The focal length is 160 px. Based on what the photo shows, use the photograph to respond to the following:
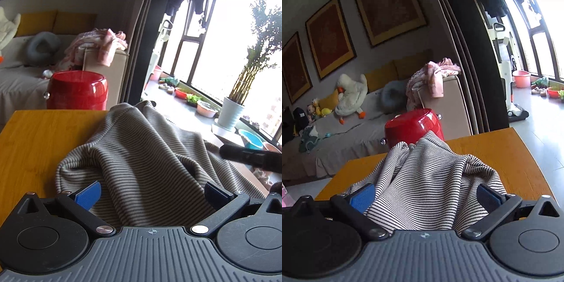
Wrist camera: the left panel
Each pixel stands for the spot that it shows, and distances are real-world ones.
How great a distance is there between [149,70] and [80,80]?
1.39m

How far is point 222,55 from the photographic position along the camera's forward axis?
2.20 metres

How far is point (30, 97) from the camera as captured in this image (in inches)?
27.72

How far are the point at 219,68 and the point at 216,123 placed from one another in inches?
44.15

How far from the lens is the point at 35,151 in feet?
0.77

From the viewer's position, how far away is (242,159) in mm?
153

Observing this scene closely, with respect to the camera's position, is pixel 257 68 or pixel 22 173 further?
pixel 257 68

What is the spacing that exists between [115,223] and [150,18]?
139.1 centimetres

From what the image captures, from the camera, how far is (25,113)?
1.046ft

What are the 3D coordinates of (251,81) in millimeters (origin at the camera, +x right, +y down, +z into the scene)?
(1312, -730, 1531)

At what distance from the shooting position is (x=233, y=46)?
6.361 ft

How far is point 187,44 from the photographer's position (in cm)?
290.5

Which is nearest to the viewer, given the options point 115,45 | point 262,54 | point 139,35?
point 115,45

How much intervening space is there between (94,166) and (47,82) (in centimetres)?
77.9

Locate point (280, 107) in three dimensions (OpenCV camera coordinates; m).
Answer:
(1.688, -0.421, 1.408)

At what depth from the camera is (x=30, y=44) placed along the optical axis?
0.90 metres

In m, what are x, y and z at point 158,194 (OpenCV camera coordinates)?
(0.020, 0.064, 0.187)

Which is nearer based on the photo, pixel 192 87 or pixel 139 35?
pixel 139 35

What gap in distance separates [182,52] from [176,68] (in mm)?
429

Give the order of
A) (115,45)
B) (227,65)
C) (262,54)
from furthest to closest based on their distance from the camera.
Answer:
(227,65) > (262,54) > (115,45)

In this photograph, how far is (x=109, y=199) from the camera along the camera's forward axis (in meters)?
0.18

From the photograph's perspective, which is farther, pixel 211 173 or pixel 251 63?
pixel 251 63

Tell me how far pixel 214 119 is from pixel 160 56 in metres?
2.70
